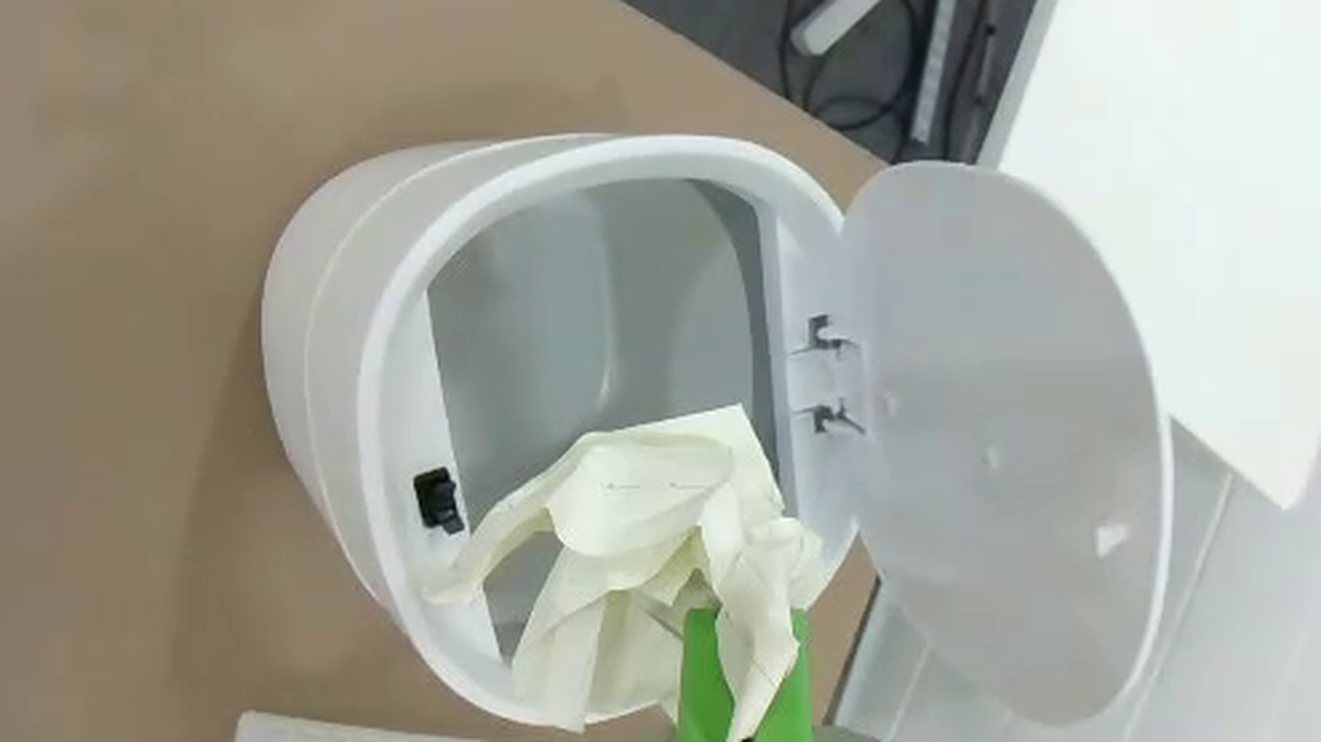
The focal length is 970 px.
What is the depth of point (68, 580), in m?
0.247
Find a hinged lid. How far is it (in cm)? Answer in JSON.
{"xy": [1010, 463], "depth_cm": 18.3}
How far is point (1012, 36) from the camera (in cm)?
171.6
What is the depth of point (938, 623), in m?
0.221
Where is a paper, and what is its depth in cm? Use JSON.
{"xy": [665, 511], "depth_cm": 13.2}
